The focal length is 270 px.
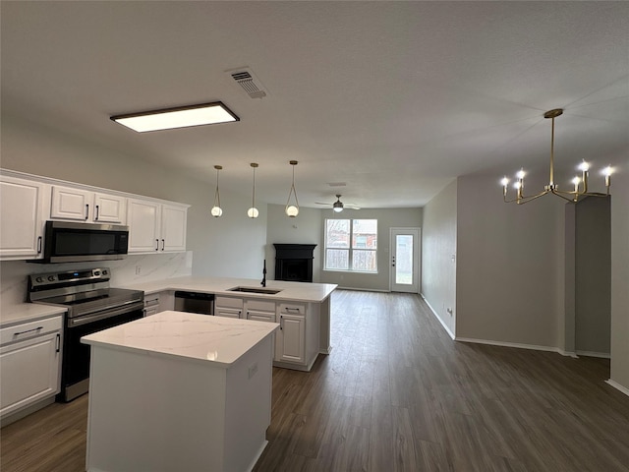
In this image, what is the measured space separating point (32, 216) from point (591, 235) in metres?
6.48

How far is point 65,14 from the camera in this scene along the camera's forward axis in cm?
131

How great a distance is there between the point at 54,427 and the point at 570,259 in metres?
5.97

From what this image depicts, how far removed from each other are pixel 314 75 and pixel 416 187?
12.9ft

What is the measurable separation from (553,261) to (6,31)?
5845 millimetres

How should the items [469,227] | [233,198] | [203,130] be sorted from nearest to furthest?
[203,130], [469,227], [233,198]

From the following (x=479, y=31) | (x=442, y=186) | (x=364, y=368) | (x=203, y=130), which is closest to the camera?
(x=479, y=31)

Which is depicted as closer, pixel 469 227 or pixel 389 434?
pixel 389 434

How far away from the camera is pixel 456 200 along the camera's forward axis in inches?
171

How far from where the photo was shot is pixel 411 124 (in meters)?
2.43

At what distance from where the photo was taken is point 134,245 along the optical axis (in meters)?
3.39

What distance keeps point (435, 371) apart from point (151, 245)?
3919 mm

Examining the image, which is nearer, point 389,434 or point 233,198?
point 389,434

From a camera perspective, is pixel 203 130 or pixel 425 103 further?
pixel 203 130

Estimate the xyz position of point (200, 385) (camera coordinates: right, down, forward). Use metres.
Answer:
(-0.62, 0.81, 1.48)

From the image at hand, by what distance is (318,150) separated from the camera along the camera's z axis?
3223 mm

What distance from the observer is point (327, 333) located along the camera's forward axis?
3.70 meters

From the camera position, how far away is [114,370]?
5.33 ft

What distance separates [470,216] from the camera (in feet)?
14.0

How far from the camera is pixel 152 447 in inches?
61.4

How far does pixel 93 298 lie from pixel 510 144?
4.61m

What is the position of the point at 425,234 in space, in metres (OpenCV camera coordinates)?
(3.05, -0.04, 7.53)

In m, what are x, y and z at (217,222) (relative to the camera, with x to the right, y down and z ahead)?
(-2.05, -0.28, 5.76)
